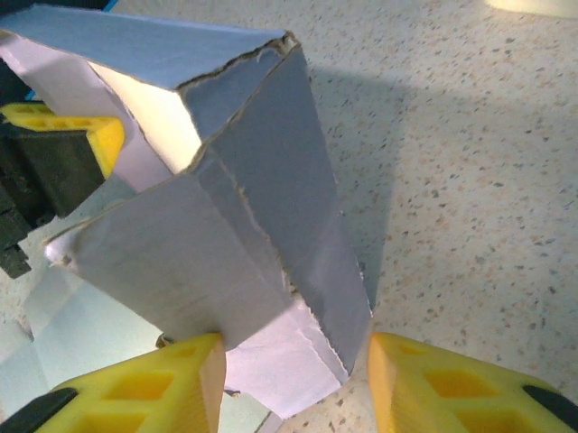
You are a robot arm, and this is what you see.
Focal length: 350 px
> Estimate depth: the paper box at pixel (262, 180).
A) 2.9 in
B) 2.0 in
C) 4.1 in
A
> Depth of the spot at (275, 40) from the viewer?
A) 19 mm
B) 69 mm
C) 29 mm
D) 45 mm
B
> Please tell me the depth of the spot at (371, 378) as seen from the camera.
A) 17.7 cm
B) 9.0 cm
B
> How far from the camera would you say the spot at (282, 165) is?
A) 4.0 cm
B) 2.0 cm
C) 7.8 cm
C
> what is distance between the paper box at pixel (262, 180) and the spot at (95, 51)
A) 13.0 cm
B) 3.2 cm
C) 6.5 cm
C
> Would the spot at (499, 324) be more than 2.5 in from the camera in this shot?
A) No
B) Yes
B
